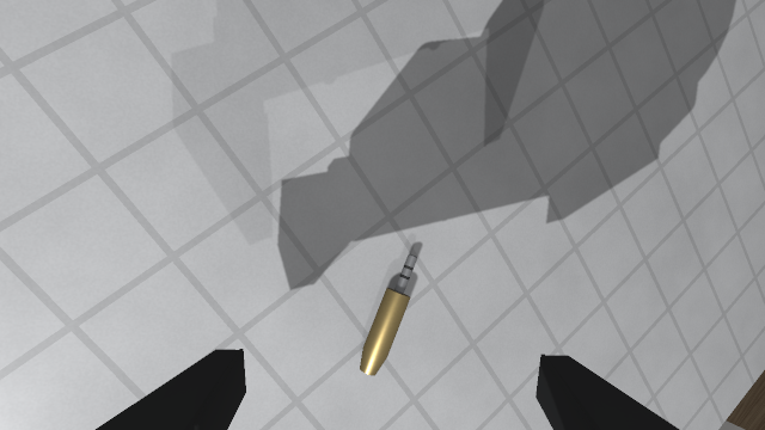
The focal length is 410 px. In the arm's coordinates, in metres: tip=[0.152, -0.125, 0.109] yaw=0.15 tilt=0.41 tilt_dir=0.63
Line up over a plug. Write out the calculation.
Plug: at (386, 321)
Going straight down, the gripper lands at: (344, 320)
Gap right in the picture ≈ 0.012 m
Gap up in the picture ≈ 0.000 m
Picture right, in the arm's axes = (cos(yaw), sin(yaw)) = (cos(0.15), sin(0.15)) = (0.989, 0.149)
Picture up, in the arm's axes = (-sin(yaw), cos(yaw)) = (-0.149, 0.989)
Move = gap right × picture right + gap up × picture up = 0.012 × (0.989, 0.149) + 0.000 × (-0.149, 0.989) = (0.012, 0.002) m
Target = tip + move = (0.152, -0.125) + (0.012, 0.002) = (0.164, -0.123) m
Length of the move = √(0.012² + 0.002²) = 0.012 m
Lined up to begin with (within 0.02 m)? 0.012 < 0.02, so yes
